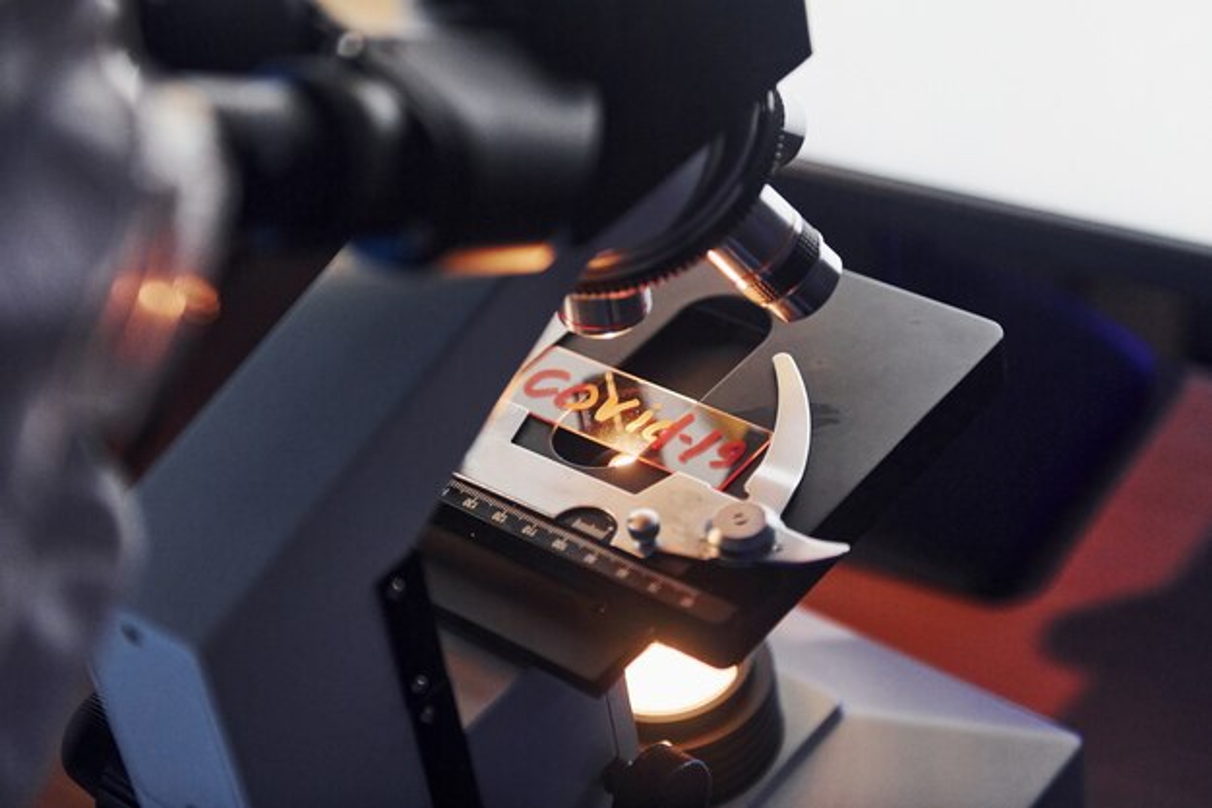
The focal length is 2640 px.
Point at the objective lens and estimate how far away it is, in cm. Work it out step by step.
Position in the image: (779, 260)
Edge pixels: (740, 223), (823, 303)
Span in pixels = √((823 - 740)² + (303 - 223)²) = 115 px
Real span ≈ 3.0 cm
Depth = focal length · real span / span in pixels = 2640 · 3.0 / 115 = 68.9 cm
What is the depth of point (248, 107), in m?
0.496
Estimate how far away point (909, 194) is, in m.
0.858
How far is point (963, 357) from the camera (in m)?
0.773
